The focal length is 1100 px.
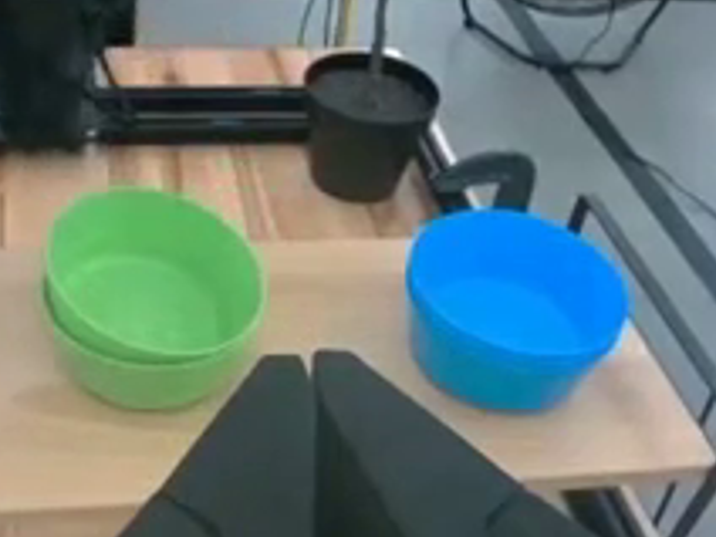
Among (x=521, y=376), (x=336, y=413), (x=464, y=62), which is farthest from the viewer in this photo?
(x=464, y=62)

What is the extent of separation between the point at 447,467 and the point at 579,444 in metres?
0.54

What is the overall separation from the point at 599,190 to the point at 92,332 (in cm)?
214.3

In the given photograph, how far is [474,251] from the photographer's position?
650mm

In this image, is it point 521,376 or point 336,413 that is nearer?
point 336,413

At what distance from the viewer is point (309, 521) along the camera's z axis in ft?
0.24

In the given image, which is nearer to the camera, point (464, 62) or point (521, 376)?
point (521, 376)

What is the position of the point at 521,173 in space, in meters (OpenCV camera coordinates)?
(0.140, -0.085, 0.991)

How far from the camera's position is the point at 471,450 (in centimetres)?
8.4

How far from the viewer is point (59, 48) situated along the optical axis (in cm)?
51.7

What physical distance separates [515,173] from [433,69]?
1.94 meters

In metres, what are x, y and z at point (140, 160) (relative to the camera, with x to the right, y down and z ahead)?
(-0.200, -0.099, 0.980)

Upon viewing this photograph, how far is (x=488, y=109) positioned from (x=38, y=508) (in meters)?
2.36

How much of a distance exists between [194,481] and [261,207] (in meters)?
0.89

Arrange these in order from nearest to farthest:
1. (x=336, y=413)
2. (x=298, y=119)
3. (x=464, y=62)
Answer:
(x=336, y=413)
(x=298, y=119)
(x=464, y=62)

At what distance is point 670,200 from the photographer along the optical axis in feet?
8.43

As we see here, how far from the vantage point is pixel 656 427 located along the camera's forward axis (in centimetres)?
61.9

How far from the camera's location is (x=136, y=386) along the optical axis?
54.9 centimetres

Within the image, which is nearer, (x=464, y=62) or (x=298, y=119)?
(x=298, y=119)

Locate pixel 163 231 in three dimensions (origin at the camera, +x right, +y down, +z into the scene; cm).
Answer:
(-11.2, -2.1, 61.7)

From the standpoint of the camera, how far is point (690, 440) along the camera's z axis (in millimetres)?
617

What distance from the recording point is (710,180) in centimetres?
267.1

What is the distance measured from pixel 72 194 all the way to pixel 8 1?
1.471 ft
